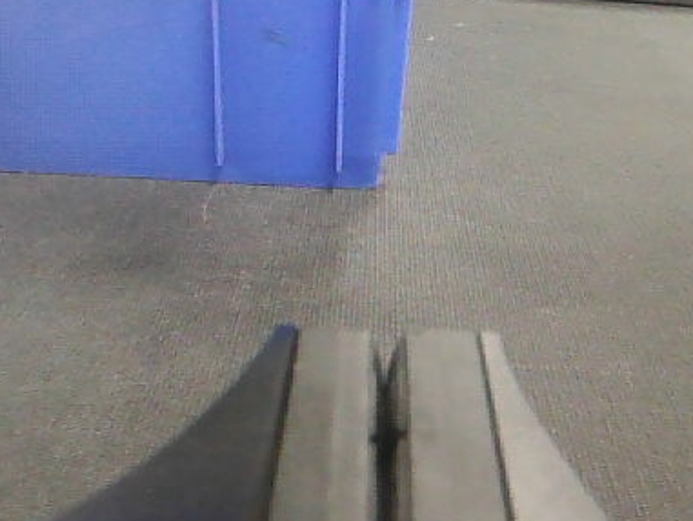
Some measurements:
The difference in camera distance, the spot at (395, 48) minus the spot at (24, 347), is 12.0cm.
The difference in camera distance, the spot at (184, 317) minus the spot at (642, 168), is -18.9cm.
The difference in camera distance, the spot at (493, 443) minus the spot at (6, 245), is -33.8cm.
